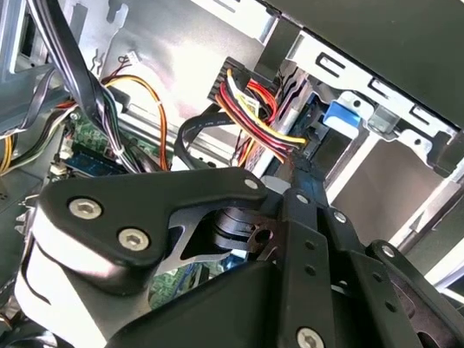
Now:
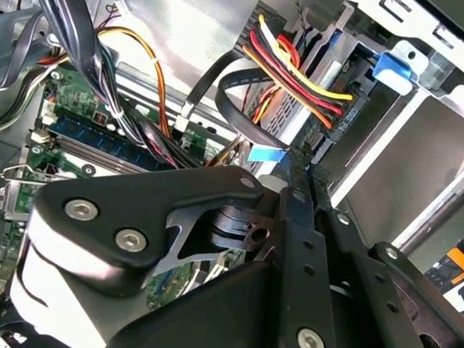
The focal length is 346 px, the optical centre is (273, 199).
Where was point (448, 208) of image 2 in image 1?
[408, 245]
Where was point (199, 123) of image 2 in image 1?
[200, 158]
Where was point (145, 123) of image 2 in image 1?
[144, 159]
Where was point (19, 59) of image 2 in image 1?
[36, 105]
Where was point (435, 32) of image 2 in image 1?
[370, 85]
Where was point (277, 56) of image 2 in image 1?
[240, 105]
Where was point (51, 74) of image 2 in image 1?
[70, 115]
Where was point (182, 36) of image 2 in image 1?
[185, 81]
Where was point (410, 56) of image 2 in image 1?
[356, 105]
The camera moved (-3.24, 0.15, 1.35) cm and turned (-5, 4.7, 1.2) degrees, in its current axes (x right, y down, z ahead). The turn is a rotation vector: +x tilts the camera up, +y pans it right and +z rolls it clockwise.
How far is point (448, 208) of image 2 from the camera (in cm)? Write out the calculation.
Match in image 1: (408, 245)
Lens distortion: small
Without the rotation = (408, 245) rotated by (5, -4.7, -1.2) degrees = (376, 211)
Parallax in x = 376 - 448 = -72 px
Pixels from centre = 376 - 273 = 103 px
Depth = (focal length * move right - pixels from centre * move ahead) / parallax = (346 * (-3.24) - 103 * 1.35) / (-72) = (-1121.04 - 139.05) / (-72) = -1260.09 / (-72) = 17.5 cm
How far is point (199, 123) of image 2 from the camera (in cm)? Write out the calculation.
Match in image 1: (200, 158)
Lens distortion: small
Without the rotation = (200, 158) rotated by (5, -4.7, -1.2) degrees = (167, 128)
Parallax in x = 167 - 199 = -32 px
Pixels from centre = 167 - 273 = -106 px
Depth = (focal length * move right - pixels from centre * move ahead) / parallax = (346 * (-3.24) - (-106) * 1.35) / (-32) = (-1121.04 - (-143.1)) / (-32) = -977.94 / (-32) = 30.6 cm
